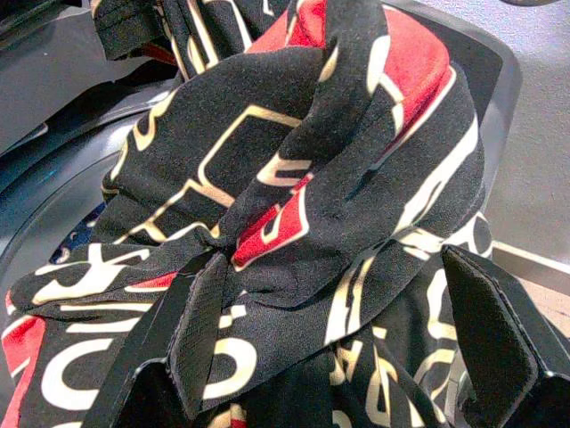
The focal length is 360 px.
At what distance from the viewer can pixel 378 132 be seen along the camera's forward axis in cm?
8.6

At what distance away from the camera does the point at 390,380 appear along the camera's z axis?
105 millimetres

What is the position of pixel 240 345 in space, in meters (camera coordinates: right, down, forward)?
(-0.012, 0.037, 0.098)

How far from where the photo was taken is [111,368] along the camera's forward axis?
67 mm

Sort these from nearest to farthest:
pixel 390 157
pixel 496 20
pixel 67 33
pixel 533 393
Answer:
pixel 533 393 → pixel 390 157 → pixel 67 33 → pixel 496 20

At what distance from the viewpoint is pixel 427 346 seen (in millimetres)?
110

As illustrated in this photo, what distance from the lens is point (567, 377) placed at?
64 millimetres

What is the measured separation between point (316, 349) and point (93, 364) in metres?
0.060

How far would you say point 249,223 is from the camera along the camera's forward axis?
0.111 metres

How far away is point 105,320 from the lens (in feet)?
0.349

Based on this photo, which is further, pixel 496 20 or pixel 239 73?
pixel 496 20

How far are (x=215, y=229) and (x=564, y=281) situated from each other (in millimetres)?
1007

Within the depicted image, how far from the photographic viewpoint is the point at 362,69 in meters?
0.079

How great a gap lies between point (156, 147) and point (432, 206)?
8.6 cm

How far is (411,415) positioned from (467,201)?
0.198 feet

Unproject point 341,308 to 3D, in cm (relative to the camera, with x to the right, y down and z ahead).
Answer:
(1.6, 2.8, 10.3)

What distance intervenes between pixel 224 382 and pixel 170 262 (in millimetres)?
40

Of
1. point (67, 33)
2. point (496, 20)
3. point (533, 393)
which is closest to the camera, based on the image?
point (533, 393)

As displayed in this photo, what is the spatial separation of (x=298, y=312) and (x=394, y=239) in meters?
0.034

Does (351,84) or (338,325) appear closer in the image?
(351,84)

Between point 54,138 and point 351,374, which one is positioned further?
point 54,138

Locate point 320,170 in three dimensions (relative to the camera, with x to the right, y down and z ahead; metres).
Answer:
(0.009, -0.010, 0.094)

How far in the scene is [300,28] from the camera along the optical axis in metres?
0.094
